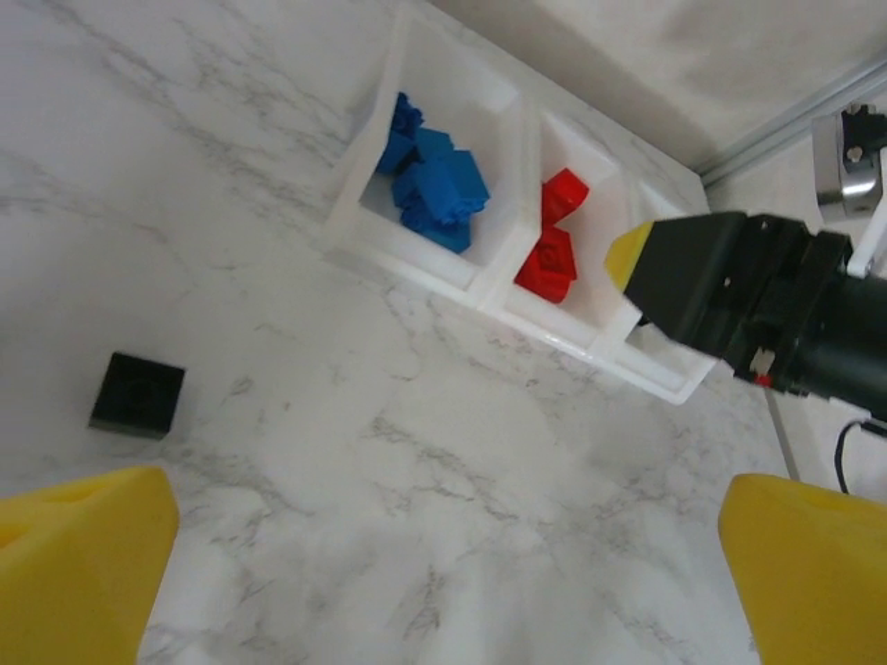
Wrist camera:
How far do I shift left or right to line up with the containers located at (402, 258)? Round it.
Relative to the jaws, the side-to-side position of the containers located at (402, 258) is 3 centimetres to the left.

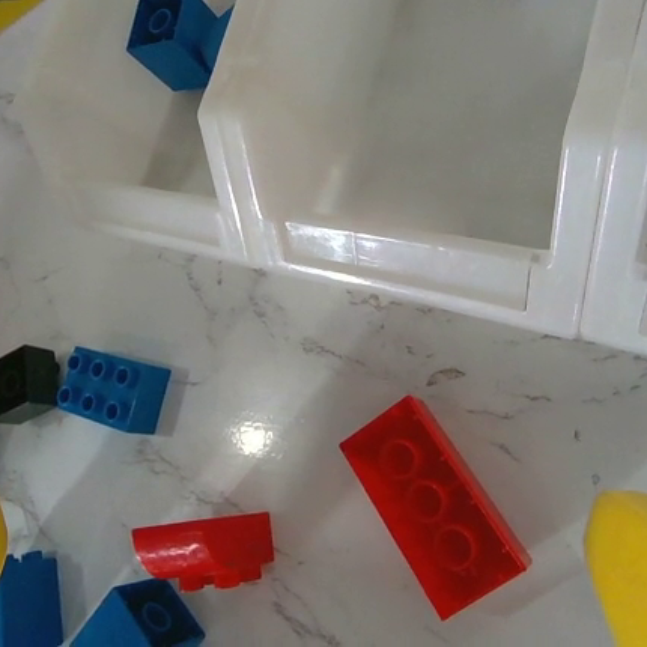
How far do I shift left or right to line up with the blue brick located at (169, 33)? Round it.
Relative to the jaws, the side-to-side position of the blue brick located at (169, 33) is 6 centimetres to the left.

